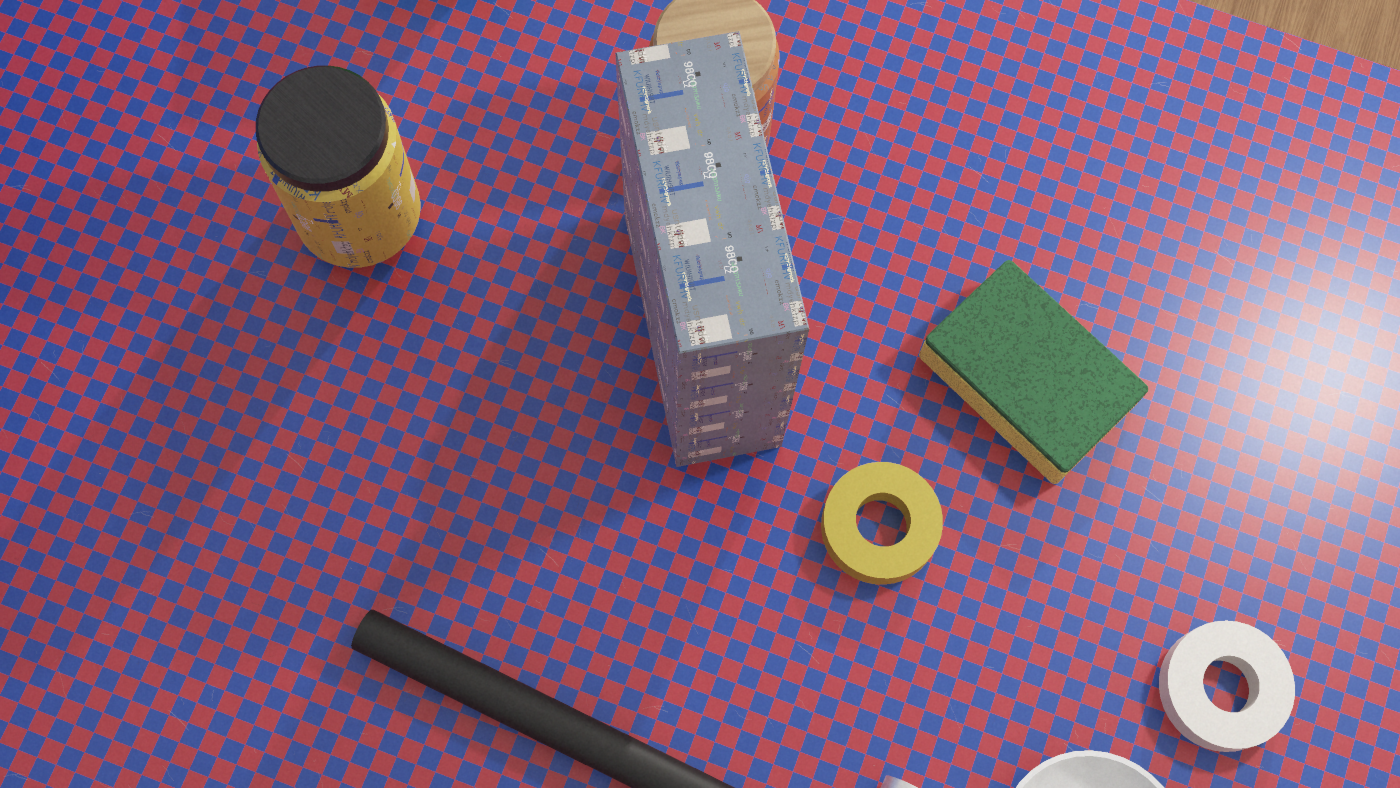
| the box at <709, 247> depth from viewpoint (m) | 0.847 |
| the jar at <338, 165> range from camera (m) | 0.952 |
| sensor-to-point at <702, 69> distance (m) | 0.875 |
